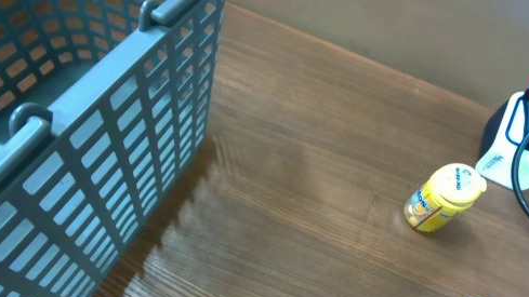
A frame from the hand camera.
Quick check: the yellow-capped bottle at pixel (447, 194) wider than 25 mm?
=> Yep.
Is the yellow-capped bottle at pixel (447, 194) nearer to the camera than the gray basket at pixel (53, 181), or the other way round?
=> The gray basket.
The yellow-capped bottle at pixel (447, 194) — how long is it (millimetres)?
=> 107 mm.
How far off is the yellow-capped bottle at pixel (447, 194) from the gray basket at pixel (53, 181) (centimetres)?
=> 38.4 cm.
